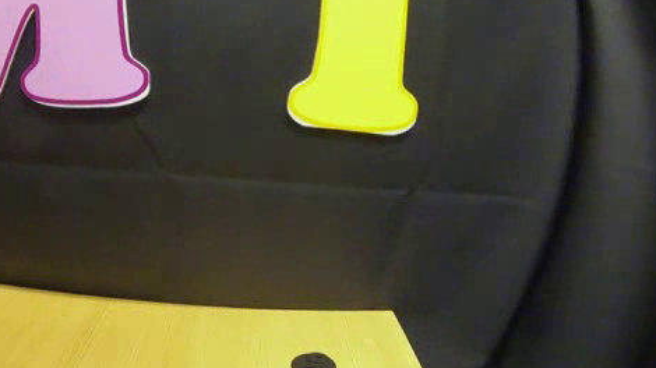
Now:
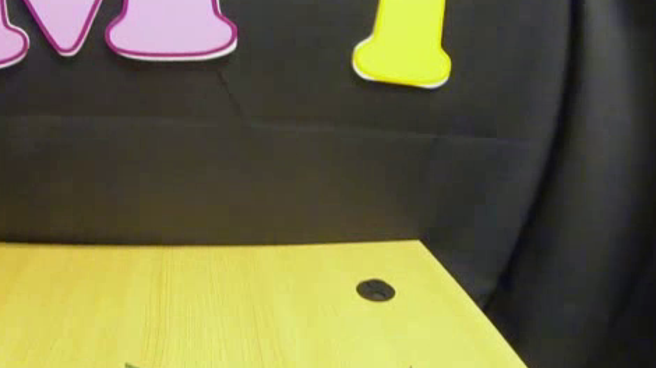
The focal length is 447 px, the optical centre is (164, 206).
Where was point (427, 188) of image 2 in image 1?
[398, 253]
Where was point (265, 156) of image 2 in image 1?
[194, 210]
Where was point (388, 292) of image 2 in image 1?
[328, 367]
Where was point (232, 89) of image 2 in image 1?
[150, 138]
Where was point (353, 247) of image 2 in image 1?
[306, 315]
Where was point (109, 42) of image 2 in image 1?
[24, 89]
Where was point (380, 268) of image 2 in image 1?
[330, 340]
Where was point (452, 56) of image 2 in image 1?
[419, 96]
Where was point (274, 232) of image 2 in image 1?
[212, 292]
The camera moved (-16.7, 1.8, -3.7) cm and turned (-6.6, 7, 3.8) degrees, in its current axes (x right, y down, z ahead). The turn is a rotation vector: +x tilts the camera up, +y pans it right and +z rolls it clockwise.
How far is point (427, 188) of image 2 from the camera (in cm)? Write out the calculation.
Same point in image 1: (398, 253)
Lens distortion: too large to triangulate
Estimated depth ≈ 60.9 cm
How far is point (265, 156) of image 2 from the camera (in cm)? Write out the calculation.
Same point in image 1: (194, 210)
Lens distortion: too large to triangulate
Estimated depth ≈ 57.8 cm
